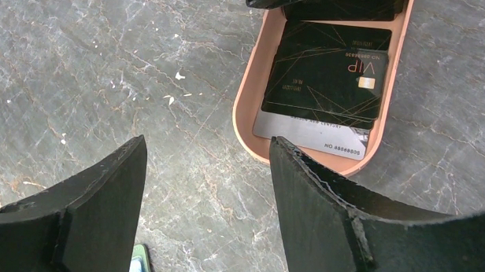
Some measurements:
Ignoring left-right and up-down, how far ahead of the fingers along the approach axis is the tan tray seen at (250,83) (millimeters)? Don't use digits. one hundred one millimetres
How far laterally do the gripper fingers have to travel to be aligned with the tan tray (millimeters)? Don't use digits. right: thirty-three millimetres
